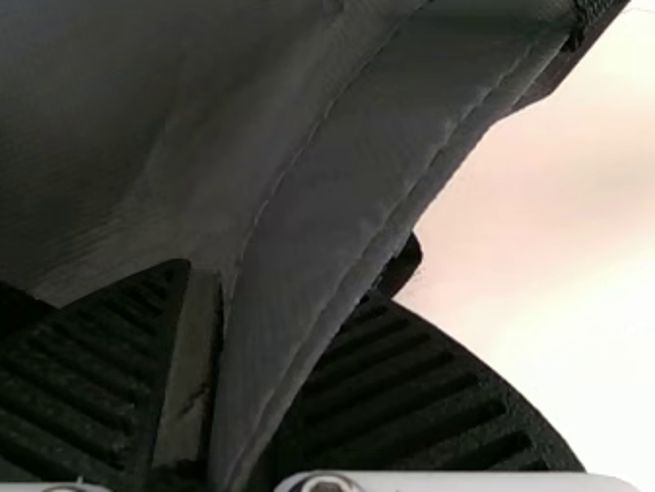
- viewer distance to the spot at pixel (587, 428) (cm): 40
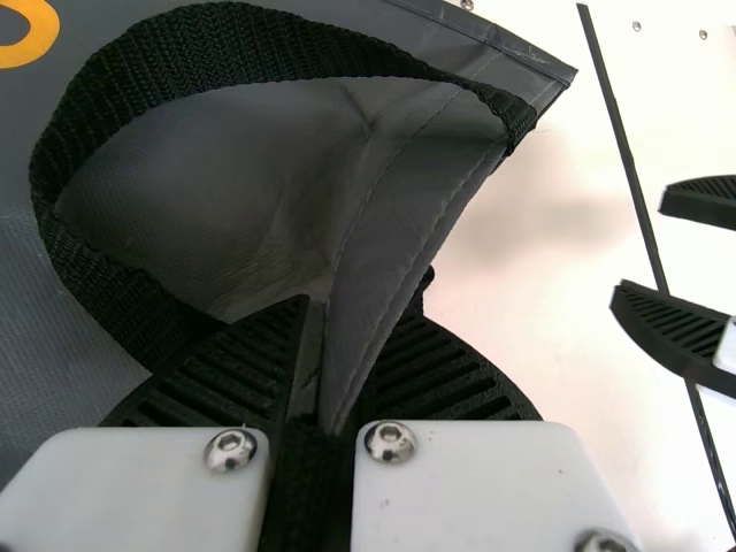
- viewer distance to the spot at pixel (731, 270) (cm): 52
